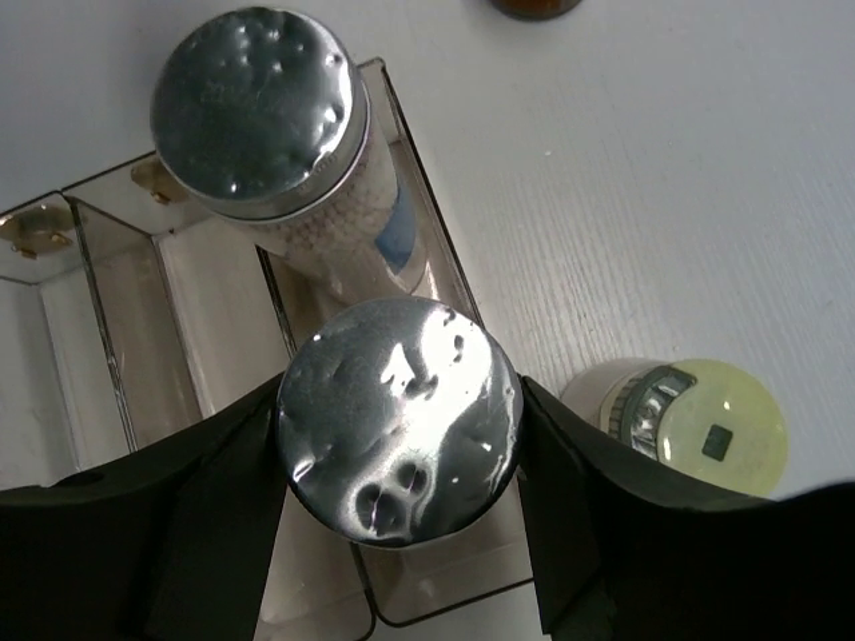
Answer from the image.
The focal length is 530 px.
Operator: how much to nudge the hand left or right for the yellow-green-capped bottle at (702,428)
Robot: About 8.5 centimetres right.
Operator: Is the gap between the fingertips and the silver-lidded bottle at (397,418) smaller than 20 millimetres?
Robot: No.
